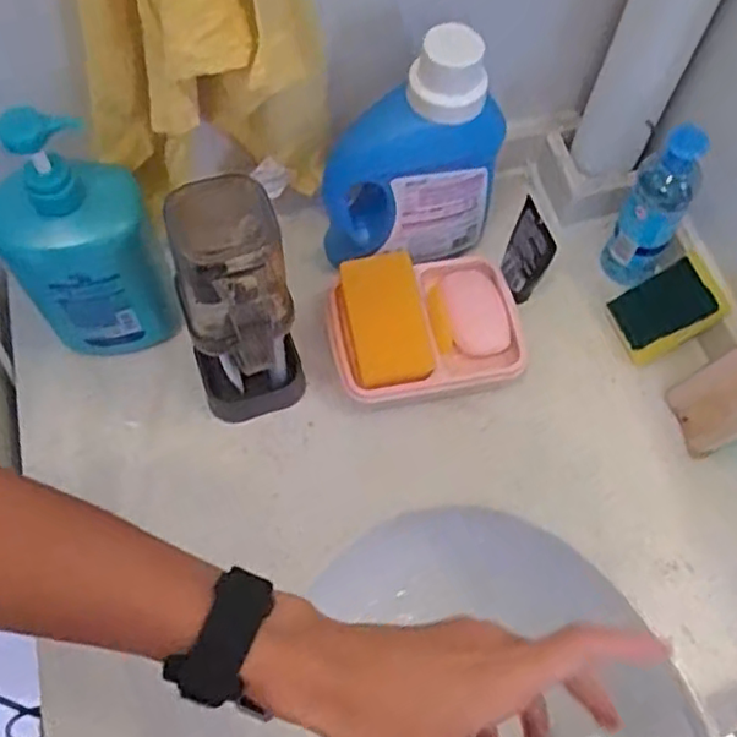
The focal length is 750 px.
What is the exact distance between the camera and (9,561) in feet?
0.96

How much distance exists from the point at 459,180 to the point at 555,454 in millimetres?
235

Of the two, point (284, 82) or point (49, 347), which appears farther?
point (49, 347)

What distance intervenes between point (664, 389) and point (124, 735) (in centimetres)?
49.9

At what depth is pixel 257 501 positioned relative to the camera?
1.950 feet

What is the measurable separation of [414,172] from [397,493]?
0.830 feet

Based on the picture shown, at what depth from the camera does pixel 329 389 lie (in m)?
0.63

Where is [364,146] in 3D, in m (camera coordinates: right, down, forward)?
(-0.003, -0.164, 0.558)

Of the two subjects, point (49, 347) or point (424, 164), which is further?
point (49, 347)

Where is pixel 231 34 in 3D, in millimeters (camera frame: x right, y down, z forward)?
(-78, -190, 429)

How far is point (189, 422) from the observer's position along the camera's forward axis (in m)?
0.62

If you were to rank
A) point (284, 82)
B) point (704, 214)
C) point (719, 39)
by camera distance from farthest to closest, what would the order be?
point (704, 214) > point (719, 39) > point (284, 82)

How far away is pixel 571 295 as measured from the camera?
0.68m

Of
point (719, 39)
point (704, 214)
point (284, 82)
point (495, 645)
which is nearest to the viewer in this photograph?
point (495, 645)

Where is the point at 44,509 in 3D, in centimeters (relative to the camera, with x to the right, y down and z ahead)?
(-13.2, 5.8, 30.8)

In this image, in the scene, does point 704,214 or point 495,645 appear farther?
point 704,214

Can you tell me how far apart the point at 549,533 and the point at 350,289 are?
0.25m

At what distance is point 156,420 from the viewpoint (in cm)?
62.5

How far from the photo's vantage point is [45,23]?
0.51m

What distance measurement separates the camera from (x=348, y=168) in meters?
0.58

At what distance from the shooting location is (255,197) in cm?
45.4

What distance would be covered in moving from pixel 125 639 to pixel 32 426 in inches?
14.37

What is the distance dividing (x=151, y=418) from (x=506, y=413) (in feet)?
0.98
